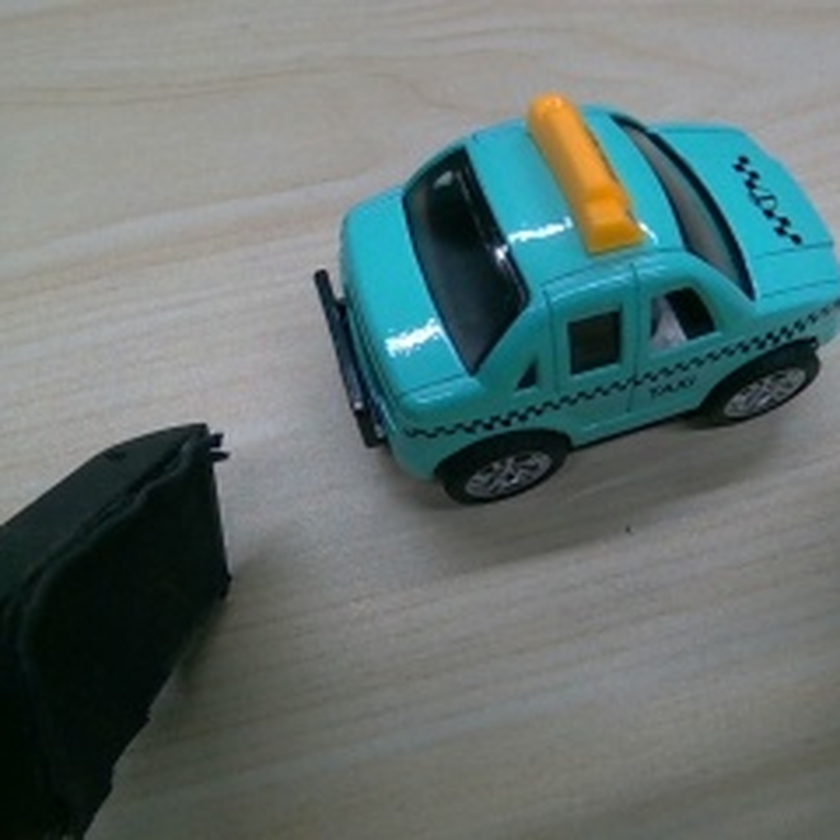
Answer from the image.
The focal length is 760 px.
Counting pixel columns from the left edge, does the teal toy taxi sit in a lower-numbered column than the black checkered strip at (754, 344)?
Answer:
Yes
The black checkered strip sits toward which compass direction, west or east, if this photo was taken with the camera level and looking south?
Answer:
West
